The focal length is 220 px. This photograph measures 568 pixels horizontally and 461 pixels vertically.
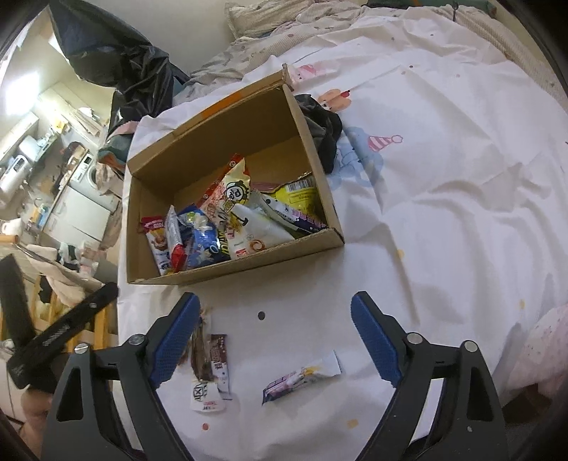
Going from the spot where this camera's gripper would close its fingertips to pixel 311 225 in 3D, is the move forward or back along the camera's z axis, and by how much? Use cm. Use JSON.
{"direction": "forward", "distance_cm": 7.6}

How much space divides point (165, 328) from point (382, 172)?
0.27 metres

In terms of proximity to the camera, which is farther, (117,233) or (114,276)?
(117,233)

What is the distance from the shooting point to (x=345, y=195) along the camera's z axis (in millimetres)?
264

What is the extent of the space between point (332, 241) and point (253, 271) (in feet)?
0.39

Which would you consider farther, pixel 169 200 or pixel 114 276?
pixel 114 276

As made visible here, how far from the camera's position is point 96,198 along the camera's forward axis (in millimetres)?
2056

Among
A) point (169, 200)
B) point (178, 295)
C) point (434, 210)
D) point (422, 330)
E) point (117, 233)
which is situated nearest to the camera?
point (422, 330)

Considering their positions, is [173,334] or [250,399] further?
[250,399]

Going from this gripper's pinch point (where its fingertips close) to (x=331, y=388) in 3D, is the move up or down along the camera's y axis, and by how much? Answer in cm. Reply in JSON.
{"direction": "down", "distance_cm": 10.9}

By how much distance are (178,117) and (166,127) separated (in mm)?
59

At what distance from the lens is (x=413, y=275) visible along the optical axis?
0.18m

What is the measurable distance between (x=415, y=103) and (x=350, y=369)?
0.37 meters

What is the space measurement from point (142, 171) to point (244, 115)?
0.19m

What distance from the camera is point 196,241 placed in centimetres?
26.7

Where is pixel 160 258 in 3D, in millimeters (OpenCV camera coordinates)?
(-177, 34, 303)

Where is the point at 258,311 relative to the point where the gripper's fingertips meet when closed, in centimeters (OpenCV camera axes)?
(-2.1, 5.2, 11.8)

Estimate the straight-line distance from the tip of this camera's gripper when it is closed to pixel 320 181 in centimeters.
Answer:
10.6

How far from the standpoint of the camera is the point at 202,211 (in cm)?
27.1

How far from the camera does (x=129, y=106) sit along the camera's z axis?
1.880 feet

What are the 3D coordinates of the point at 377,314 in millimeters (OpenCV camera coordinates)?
(45, 35, 86)

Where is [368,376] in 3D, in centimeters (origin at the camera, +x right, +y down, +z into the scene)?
(8.6, 12.9, 15.7)

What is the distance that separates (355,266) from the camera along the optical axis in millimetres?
218

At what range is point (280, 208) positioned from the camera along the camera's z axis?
0.20 metres

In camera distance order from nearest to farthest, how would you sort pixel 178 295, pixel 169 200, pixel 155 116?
pixel 178 295 < pixel 169 200 < pixel 155 116

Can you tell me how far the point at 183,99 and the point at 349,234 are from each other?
0.98 metres

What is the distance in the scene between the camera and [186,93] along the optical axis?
0.82m
